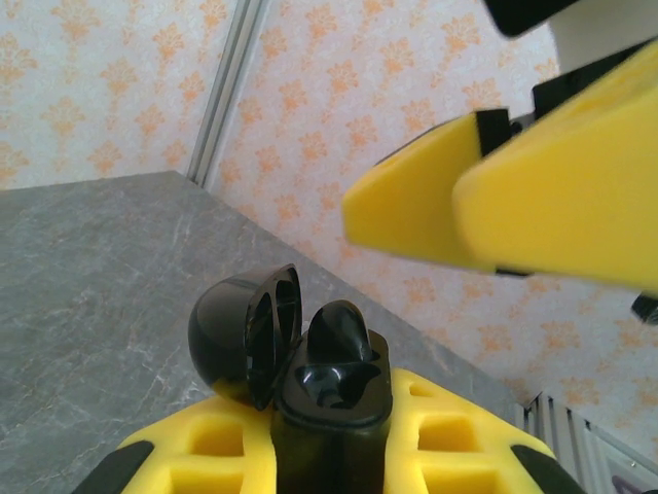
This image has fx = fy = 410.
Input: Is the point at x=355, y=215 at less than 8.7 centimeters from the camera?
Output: No.
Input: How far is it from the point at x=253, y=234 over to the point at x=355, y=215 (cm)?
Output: 57.7 centimeters.
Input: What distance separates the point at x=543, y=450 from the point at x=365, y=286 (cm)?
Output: 67.0 centimeters.
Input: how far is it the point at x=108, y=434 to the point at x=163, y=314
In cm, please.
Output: 15.1 centimeters.
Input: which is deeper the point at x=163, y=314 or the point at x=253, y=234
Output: The point at x=253, y=234.
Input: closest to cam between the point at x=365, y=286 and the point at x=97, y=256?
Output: The point at x=97, y=256.
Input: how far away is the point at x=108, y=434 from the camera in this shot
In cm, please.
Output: 31.3 centimeters.
